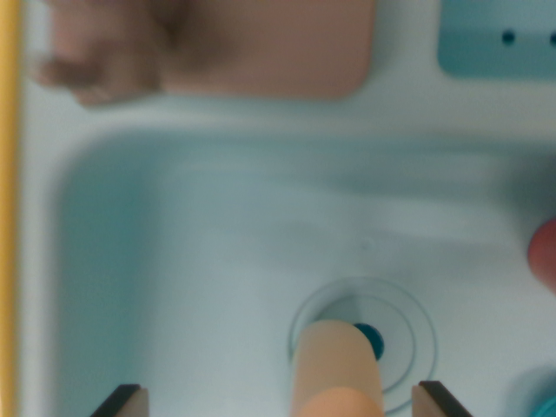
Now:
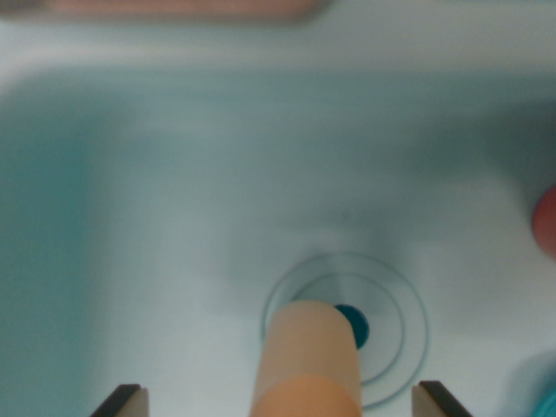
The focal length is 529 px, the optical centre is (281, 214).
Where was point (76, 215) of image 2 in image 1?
[131, 246]
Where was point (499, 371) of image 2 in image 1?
[499, 381]
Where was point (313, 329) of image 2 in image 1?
[338, 347]
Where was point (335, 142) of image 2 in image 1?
[355, 181]
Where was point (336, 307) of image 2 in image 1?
[355, 325]
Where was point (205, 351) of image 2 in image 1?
[240, 362]
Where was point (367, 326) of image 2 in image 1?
[383, 341]
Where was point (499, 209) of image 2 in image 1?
[498, 240]
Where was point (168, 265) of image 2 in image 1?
[208, 287]
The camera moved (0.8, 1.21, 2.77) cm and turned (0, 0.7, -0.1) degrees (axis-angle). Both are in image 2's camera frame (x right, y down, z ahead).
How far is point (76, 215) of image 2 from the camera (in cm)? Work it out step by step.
Same point in image 1: (131, 246)
Lens distortion: small
Corrected for the turn = (131, 246) rotated by (0, -0.7, 0.1) degrees = (124, 246)
Disparity in x = 124 - 76 = 48 px
Pixels from centre = 124 - 281 = -157 px
Depth = (focal length * move right - pixels from centre * move ahead) / disparity = (529 * 0.8 - (-157) * 2.77) / 48 = (423.2 - (-434.89)) / 48 = 858.09 / 48 = 17.9 cm
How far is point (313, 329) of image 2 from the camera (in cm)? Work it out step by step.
Same point in image 1: (338, 347)
Lens distortion: small
Corrected for the turn = (338, 347) rotated by (0, -0.7, 0.1) degrees = (331, 347)
Disparity in x = 331 - 313 = 18 px
Pixels from centre = 331 - 281 = 50 px
Depth = (focal length * move right - pixels from centre * move ahead) / disparity = (529 * 0.8 - 50 * 2.77) / 18 = (423.2 - 138.5) / 18 = 284.7 / 18 = 15.8 cm
